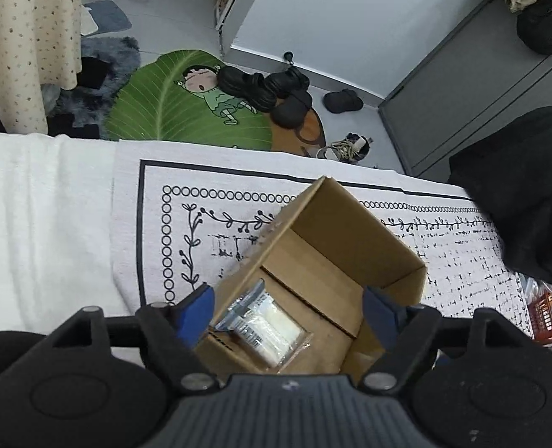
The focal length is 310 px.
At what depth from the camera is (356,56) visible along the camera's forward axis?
50.61 inches

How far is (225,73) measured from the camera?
1.067 meters

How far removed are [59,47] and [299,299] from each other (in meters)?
0.649

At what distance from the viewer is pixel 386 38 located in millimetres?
1198

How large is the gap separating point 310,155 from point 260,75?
36.2cm

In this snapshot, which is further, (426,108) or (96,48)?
(426,108)

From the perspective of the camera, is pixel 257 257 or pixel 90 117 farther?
pixel 90 117

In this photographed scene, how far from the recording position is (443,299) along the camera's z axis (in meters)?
0.441

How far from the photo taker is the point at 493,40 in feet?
3.146

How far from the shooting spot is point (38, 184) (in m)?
0.252

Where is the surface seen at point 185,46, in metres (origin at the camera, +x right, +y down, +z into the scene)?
(-0.393, -0.751, 1.133)

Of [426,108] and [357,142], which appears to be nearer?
[357,142]

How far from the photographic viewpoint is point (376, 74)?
1405 mm

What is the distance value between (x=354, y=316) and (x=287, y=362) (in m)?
0.120

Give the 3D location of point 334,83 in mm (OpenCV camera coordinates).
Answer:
(287, -694, 1413)

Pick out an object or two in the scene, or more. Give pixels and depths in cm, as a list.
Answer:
- white snack pack (266,326): 27.1 cm
- open cardboard box (377,247): 33.3 cm
- green leaf mat (176,112): 95.2 cm
- cloth (176,221): 31.4 cm
- black garment (545,196): 48.6 cm

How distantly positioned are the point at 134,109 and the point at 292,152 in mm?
580

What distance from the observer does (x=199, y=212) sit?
33.0 cm
